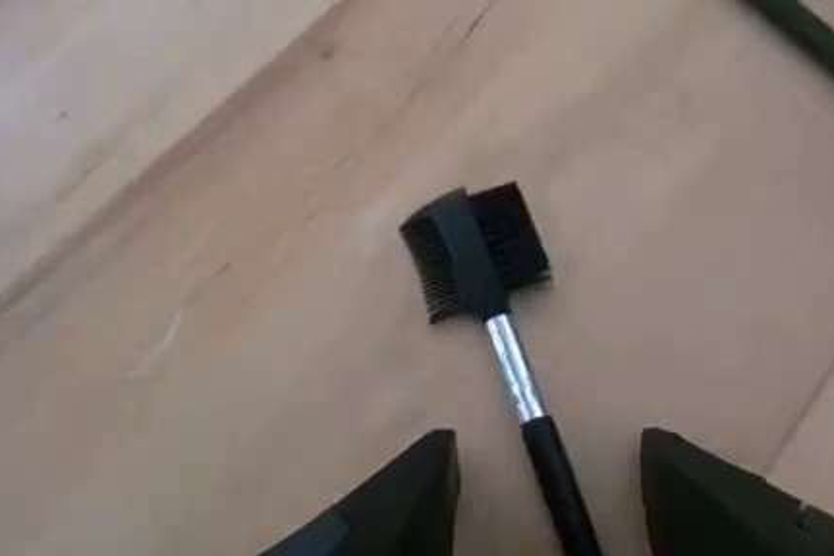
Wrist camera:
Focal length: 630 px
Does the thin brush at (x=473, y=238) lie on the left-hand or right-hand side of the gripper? Left
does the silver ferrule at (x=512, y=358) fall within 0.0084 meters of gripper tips No
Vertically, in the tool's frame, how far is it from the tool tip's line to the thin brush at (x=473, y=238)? 0.036 meters up
